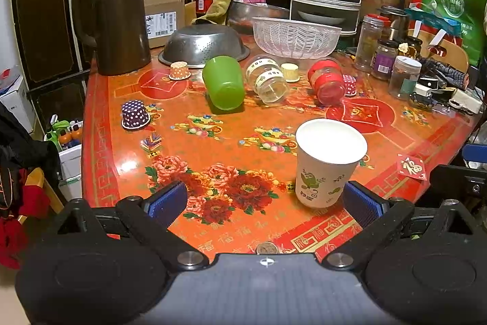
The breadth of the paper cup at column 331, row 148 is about 5.7 cm.
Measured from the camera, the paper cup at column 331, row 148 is 22.5 cm away.
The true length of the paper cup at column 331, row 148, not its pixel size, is 8.9 cm.
